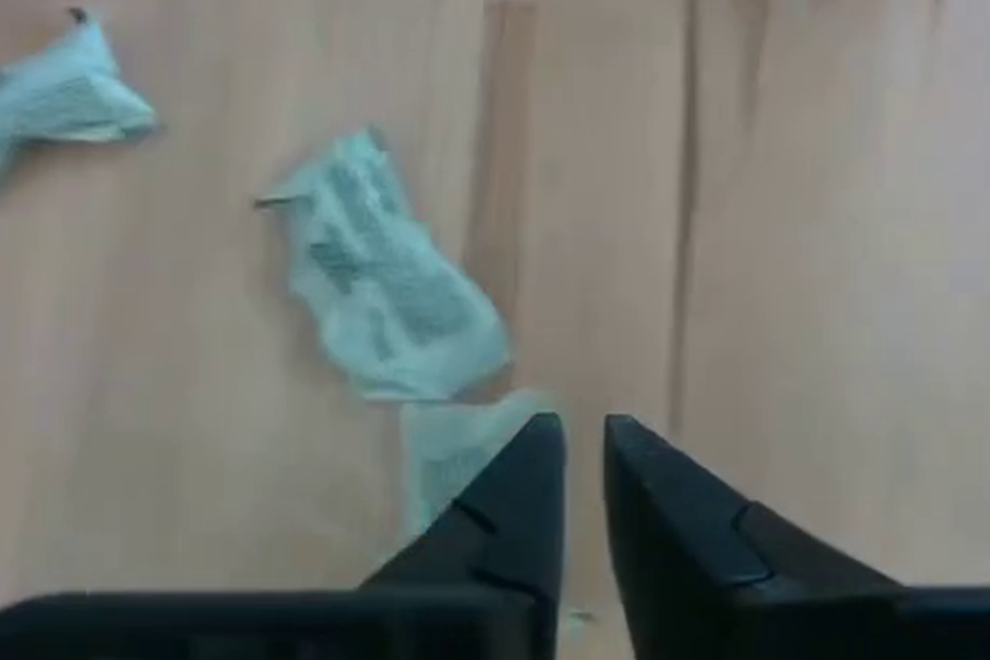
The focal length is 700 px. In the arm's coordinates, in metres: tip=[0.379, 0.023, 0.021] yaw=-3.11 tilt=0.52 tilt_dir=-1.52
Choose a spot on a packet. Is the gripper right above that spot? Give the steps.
Packet: pixel (456, 443)
Spot straight below the gripper: (585, 453)
Gap right in the picture: about -0.025 m
Gap up in the picture: about 0.002 m
Picture right, in the arm's axes = (cos(yaw), sin(yaw)) = (cos(-3.11), sin(-3.11)) = (-1.000, -0.032)
Picture up, in the arm's axes = (-sin(yaw), cos(yaw)) = (0.032, -1.000)
Move = gap right * picture right + gap up * picture up = -0.025 * (-1.000, -0.032) + 0.002 * (0.032, -1.000) = (0.025, -0.001) m
New position = tip + move = (0.379, 0.023) + (0.025, -0.001) = (0.404, 0.022) m
Distance to move = sqrt(0.025^2 + (-0.001)^2) = 0.025 m
Lined up (within 0.02 m)? 0.025 >= 0.02, so no
